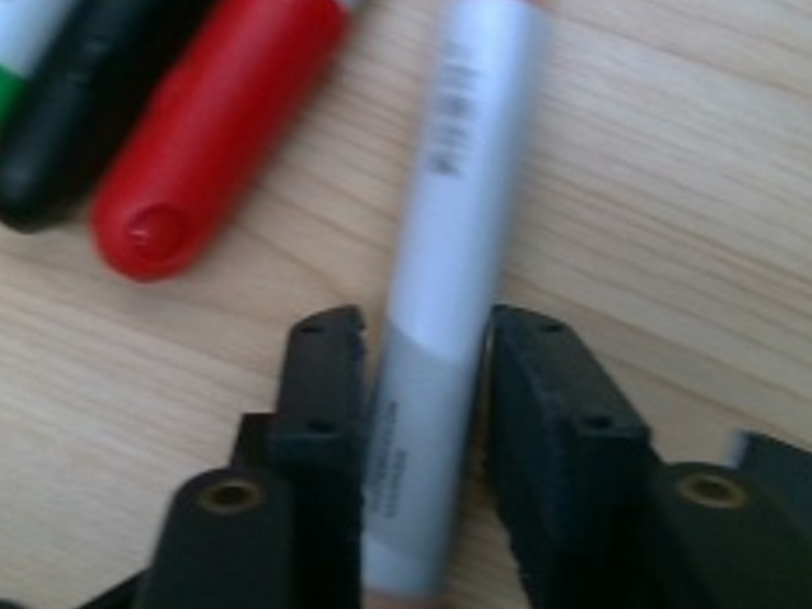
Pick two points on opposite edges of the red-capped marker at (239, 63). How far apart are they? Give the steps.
True span ≈ 1.6 cm
Opposite edges: (196, 35), (298, 102)
Span in pixels = √((298 − 196)² + (102 − 35)²) = 122 px
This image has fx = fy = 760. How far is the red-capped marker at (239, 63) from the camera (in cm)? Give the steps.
Distance from the camera = focal length × true span ÷ span in pixels = 760 × 1.6 ÷ 122 = 10.0 cm
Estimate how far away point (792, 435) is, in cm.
11.4
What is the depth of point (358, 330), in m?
0.098
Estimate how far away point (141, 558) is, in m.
0.115
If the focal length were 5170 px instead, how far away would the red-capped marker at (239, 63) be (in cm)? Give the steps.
Distance from the camera = focal length × true span ÷ span in pixels = 5170 × 1.6 ÷ 122 = 67.8 cm
